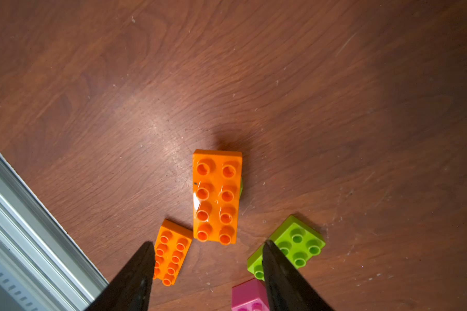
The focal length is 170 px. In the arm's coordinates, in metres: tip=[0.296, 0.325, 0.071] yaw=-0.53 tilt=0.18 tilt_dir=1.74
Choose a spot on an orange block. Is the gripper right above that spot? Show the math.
Orange block: at (215, 196)
Where the gripper would land: (216, 217)
Offset right in the picture: about -0.001 m
Offset up in the picture: about 0.016 m
Picture right, in the arm's axes = (cos(yaw), sin(yaw)) = (cos(-0.53), sin(-0.53)) = (0.863, -0.506)
Picture up, in the arm's axes = (-sin(yaw), cos(yaw)) = (0.506, 0.863)
Move = offset right * picture right + offset up * picture up = -0.001 * (0.863, -0.506) + 0.016 * (0.506, 0.863) = (0.007, 0.014) m
New position = tip + move = (0.296, 0.325) + (0.007, 0.014) = (0.303, 0.339) m
Length of the move = sqrt(0.007^2 + 0.014^2) = 0.016 m
Lined up (within 0.02 m)? 0.016 < 0.02, so yes
